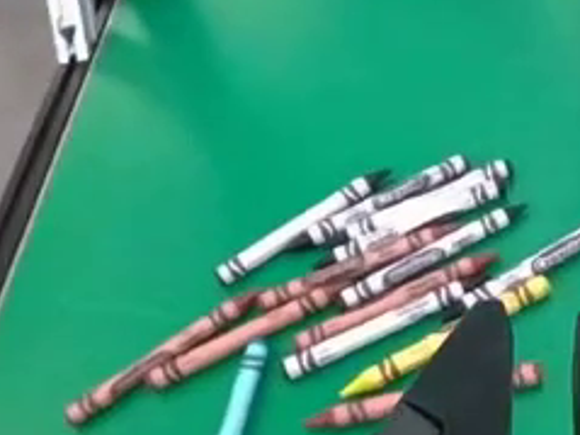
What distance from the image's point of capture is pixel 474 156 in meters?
0.364

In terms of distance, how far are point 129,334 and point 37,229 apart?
0.094 meters

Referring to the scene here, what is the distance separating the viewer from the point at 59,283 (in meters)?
0.401

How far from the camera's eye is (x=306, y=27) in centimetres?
46.4

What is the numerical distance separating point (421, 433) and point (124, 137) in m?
0.401

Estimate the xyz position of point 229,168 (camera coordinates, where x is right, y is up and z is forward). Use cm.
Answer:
(-2.8, 2.4, 41.2)

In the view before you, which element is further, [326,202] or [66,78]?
[66,78]

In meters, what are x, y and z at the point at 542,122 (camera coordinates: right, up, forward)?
(0.120, 0.045, 0.363)

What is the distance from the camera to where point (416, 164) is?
1.228ft

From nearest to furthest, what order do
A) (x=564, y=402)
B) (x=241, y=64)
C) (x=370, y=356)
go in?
1. (x=564, y=402)
2. (x=370, y=356)
3. (x=241, y=64)

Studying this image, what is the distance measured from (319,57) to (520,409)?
0.236 meters

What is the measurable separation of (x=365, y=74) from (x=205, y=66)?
99 mm

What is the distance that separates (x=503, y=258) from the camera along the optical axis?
1.067 ft

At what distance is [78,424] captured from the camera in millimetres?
346

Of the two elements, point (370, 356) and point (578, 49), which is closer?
point (370, 356)

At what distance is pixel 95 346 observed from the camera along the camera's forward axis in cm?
37.0

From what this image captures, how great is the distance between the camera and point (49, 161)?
1.507 ft

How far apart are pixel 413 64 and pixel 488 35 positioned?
0.142 ft

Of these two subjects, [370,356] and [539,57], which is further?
[539,57]

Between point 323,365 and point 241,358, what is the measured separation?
0.119ft

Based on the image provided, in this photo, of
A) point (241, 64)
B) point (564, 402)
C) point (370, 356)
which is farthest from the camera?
point (241, 64)

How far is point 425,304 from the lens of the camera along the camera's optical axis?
316 mm

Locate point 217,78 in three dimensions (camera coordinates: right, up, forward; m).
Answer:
(-0.038, 0.077, 0.461)
